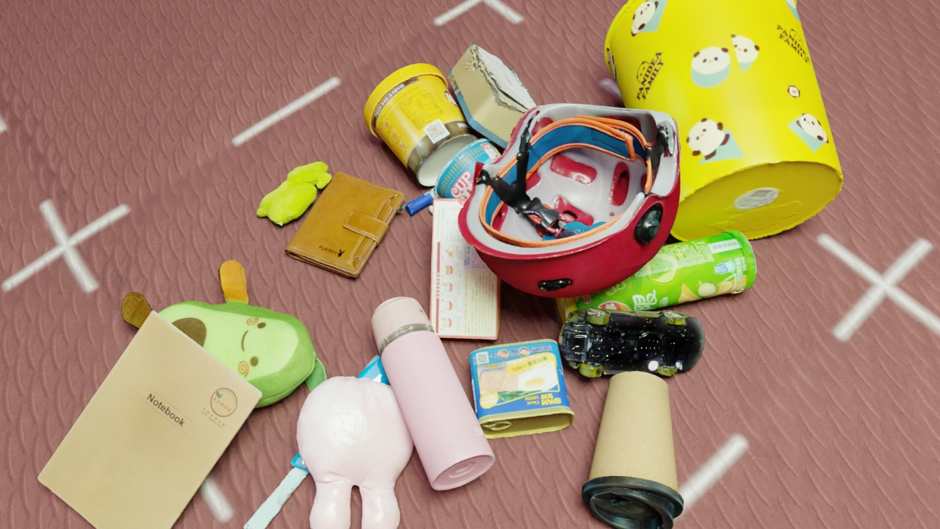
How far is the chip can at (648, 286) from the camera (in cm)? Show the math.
Opposite edges: (555, 300), (756, 260)
Physical size across the line of sight ≈ 22.8 cm
Apparent size = √((756 - 555)² + (300 - 260)²) = 205 px
Focal length ≈ 670 px
Distance = focal length · physical size / apparent size = 670 · 22.8 / 205 = 74.5 cm
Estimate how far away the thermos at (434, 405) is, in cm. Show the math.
Opposite edges: (385, 300), (468, 483)
Physical size across the line of sight ≈ 20.4 cm
Apparent size = √((468 - 385)² + (483 - 300)²) = 201 px
Distance = focal length · physical size / apparent size = 670 · 20.4 / 201 = 68.0 cm
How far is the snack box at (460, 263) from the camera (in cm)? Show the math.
Opposite edges: (464, 200), (460, 339)
Physical size across the line of sight ≈ 15.5 cm
Apparent size = √((464 - 460)² + (339 - 200)²) = 139 px
Distance = focal length · physical size / apparent size = 670 · 15.5 / 139 = 74.7 cm
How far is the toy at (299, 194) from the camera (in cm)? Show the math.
Opposite edges: (268, 219), (326, 163)
Physical size across the line of sight ≈ 10.2 cm
Apparent size = √((326 - 268)² + (219 - 163)²) = 81 px
Distance = focal length · physical size / apparent size = 670 · 10.2 / 81 = 84.4 cm
